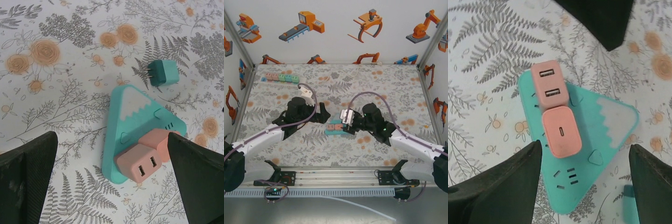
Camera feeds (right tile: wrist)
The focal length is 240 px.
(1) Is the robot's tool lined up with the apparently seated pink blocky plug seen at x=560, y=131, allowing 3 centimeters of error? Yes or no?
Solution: no
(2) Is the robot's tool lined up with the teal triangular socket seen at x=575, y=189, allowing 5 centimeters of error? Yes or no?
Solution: no
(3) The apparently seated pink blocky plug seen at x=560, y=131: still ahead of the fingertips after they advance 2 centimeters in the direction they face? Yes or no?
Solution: yes
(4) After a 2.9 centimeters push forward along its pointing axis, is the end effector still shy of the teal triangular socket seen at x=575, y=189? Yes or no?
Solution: no
